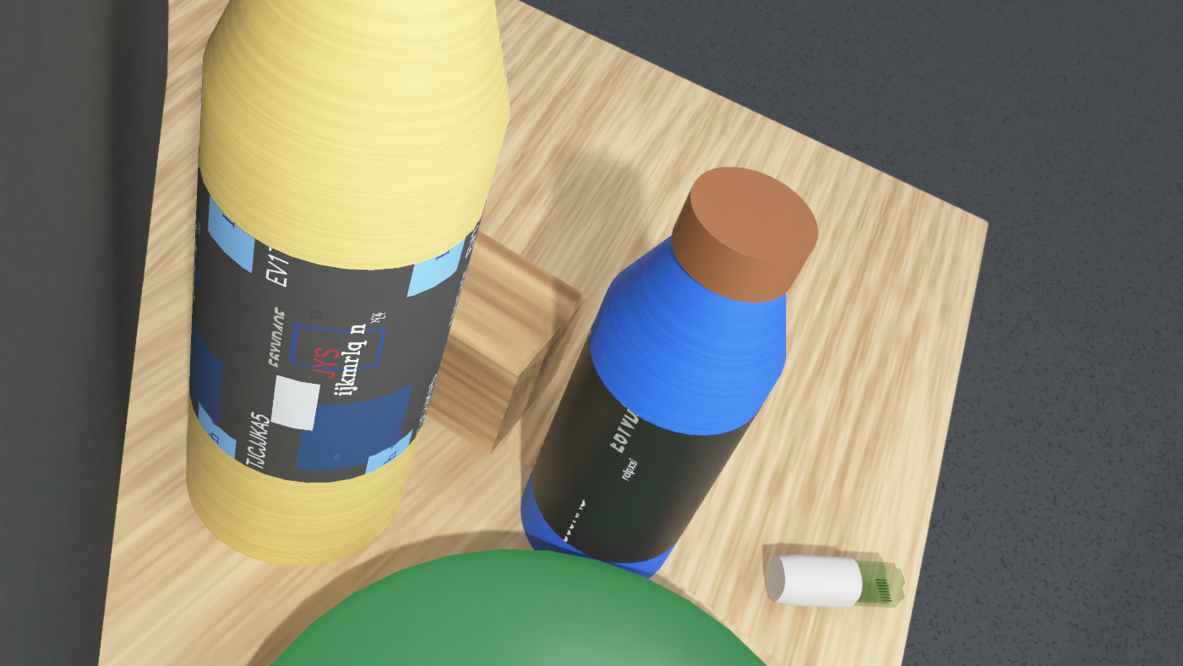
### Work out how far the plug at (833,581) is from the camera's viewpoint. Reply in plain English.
The plug at (833,581) appears at a camera distance of 339 millimetres.

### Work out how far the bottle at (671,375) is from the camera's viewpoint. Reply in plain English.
The bottle at (671,375) appears at a camera distance of 266 millimetres.

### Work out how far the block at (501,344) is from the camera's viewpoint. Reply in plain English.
The block at (501,344) appears at a camera distance of 326 millimetres.

